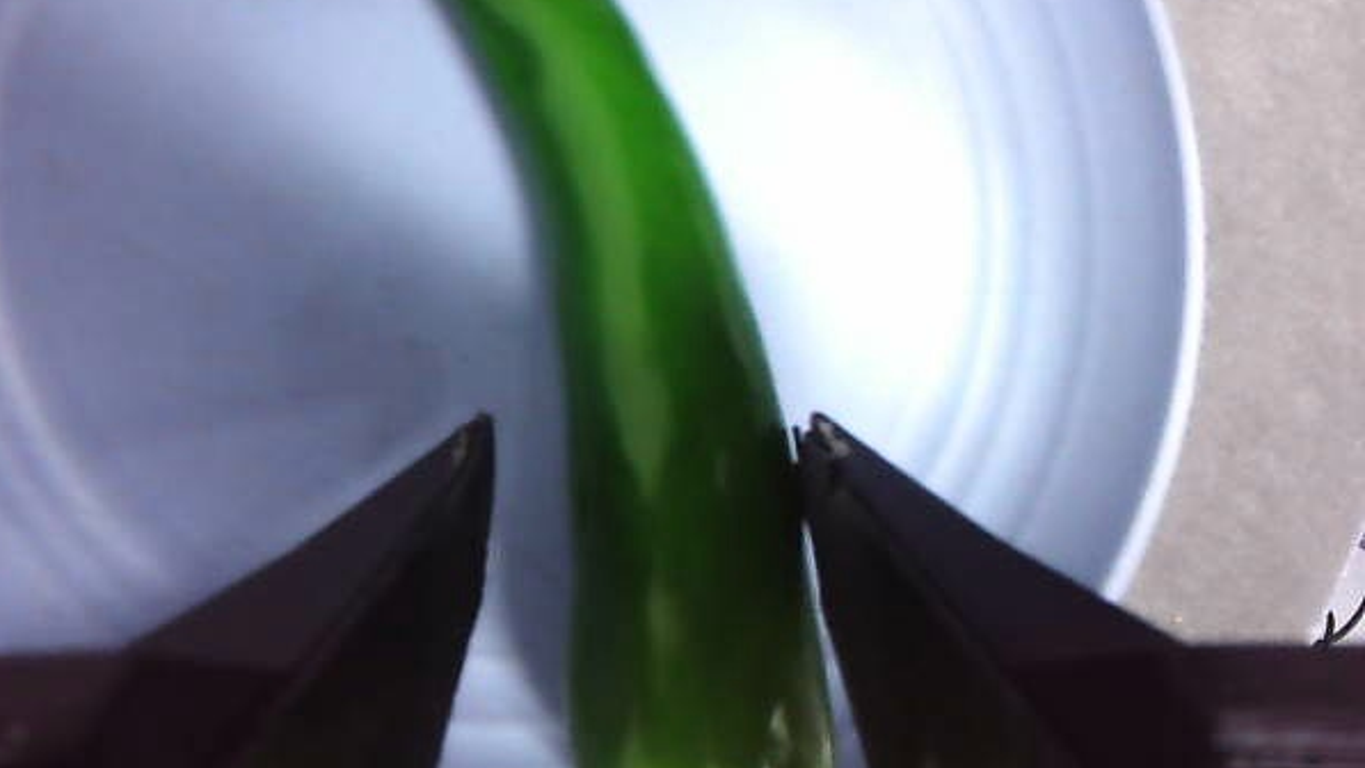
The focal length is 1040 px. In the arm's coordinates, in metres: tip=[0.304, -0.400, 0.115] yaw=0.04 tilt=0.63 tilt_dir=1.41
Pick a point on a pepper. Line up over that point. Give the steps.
Pepper: pixel (613, 266)
Where the gripper would land: (618, 465)
Error right in the image: about 0.001 m
Error up in the image: about 0.038 m
Image right, in the arm's axes = (cos(yaw), sin(yaw)) = (cos(0.04), sin(0.04)) = (0.999, 0.040)
Image up, in the arm's axes = (-sin(yaw), cos(yaw)) = (-0.040, 0.999)
Move = error right * image right + error up * image up = 0.001 * (0.999, 0.040) + 0.038 * (-0.040, 0.999) = (-0.001, 0.038) m
New position = tip + move = (0.304, -0.400) + (-0.001, 0.038) = (0.303, -0.362) m
Length of the move = sqrt((-0.001)^2 + 0.038^2) = 0.038 m
Lined up to begin with (within 0.02 m)? 0.038 >= 0.02, so no
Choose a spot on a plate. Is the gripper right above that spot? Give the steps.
Plate: pixel (133, 149)
Where the gripper would land: (618, 465)
Error right in the image: about -0.089 m
Error up in the image: about 0.061 m
Image right, in the arm's axes = (cos(yaw), sin(yaw)) = (cos(0.04), sin(0.04)) = (0.999, 0.040)
Image up, in the arm's axes = (-sin(yaw), cos(yaw)) = (-0.040, 0.999)
Move = error right * image right + error up * image up = -0.089 * (0.999, 0.040) + 0.061 * (-0.040, 0.999) = (-0.091, 0.057) m
New position = tip + move = (0.304, -0.400) + (-0.091, 0.057) = (0.213, -0.343) m
Length of the move = sqrt((-0.091)^2 + 0.057^2) = 0.107 m
Lined up (within 0.02 m)? 0.107 >= 0.02, so no
